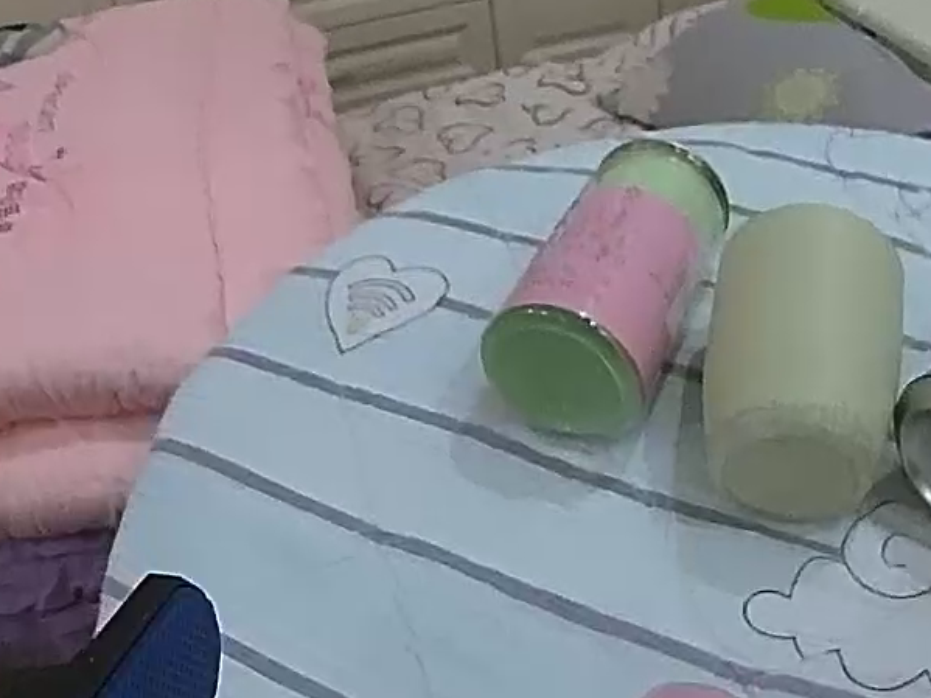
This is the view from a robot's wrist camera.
[request] To get the pale green cup located at (805, 331) out of the picture by the longest sideways route, do I slide it right or left?
[reply] left
[request] Scanning this image right to left, as in Arabic, would you reach the pale green cup located at (805, 331) after or before the centre?
[reply] before
